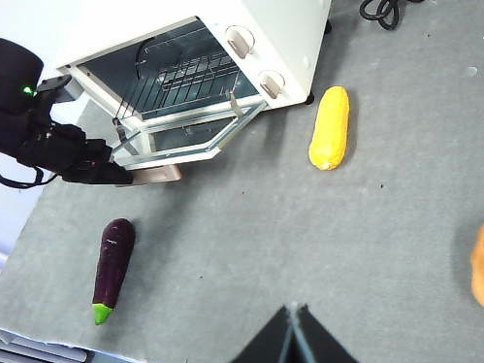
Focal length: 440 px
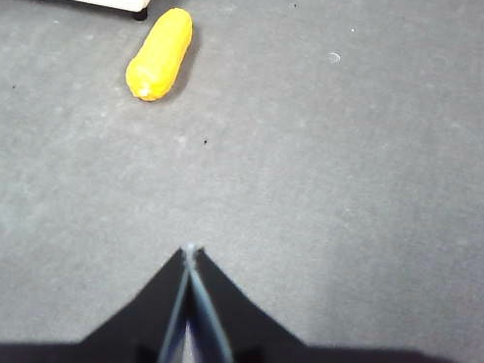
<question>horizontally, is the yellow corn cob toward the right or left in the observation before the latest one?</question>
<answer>right</answer>
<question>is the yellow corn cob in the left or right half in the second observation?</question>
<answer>left</answer>
